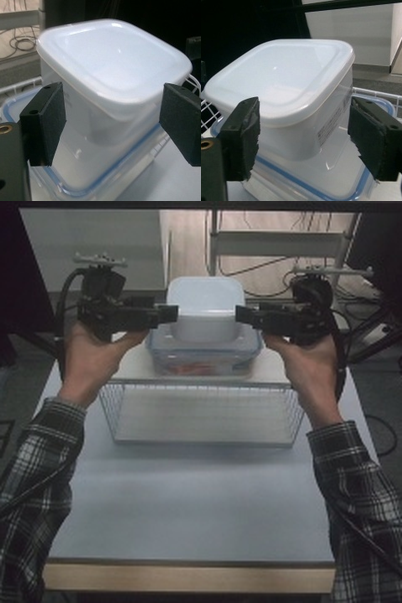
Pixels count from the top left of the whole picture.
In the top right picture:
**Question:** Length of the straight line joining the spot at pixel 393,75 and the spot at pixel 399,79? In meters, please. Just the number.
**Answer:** 0.07

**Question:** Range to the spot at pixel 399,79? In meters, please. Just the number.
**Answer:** 1.60

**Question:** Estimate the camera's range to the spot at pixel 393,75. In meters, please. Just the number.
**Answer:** 1.65

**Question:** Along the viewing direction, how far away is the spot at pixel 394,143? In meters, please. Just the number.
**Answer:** 0.07

